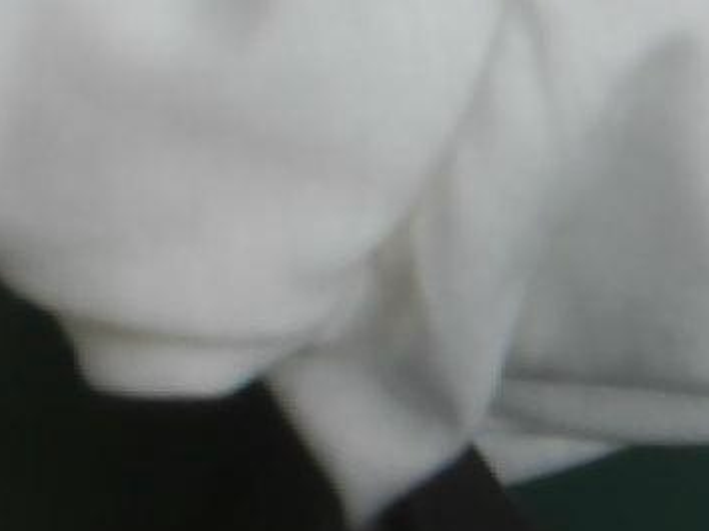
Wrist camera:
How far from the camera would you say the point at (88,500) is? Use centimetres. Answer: Around 11.3 centimetres
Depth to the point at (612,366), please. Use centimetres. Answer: Around 11.1 centimetres
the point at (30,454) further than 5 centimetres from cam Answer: Yes
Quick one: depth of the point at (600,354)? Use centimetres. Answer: Around 11.0 centimetres
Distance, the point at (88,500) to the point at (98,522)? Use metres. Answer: Around 0.003 metres
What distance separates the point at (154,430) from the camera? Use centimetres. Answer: Around 11.2 centimetres
